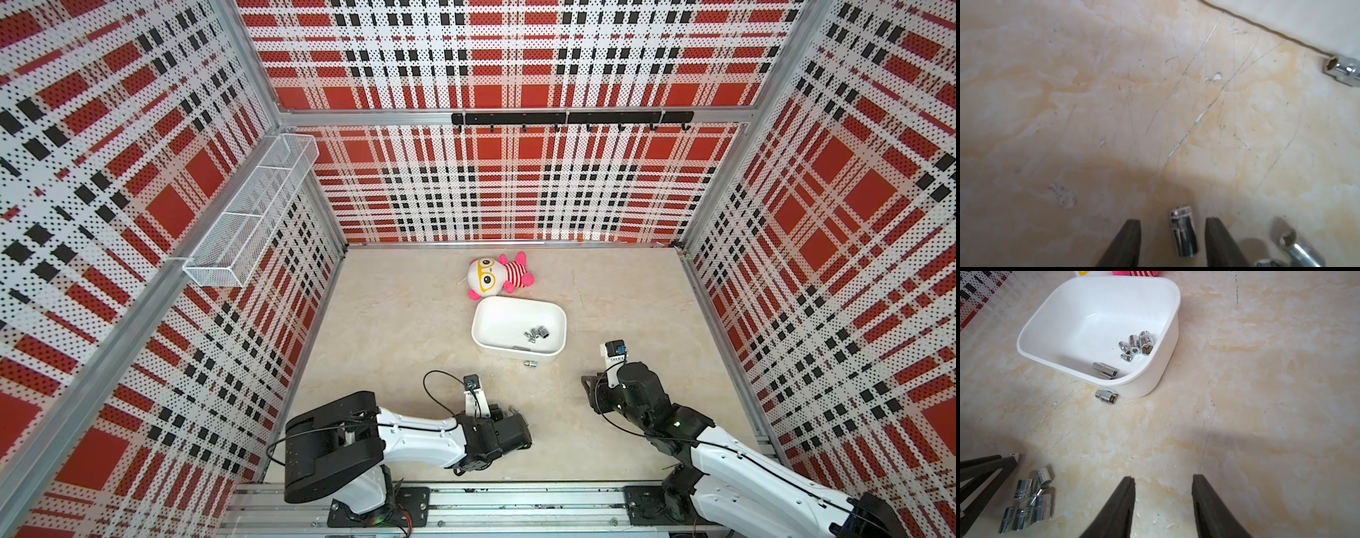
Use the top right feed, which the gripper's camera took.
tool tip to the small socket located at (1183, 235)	8 millimeters
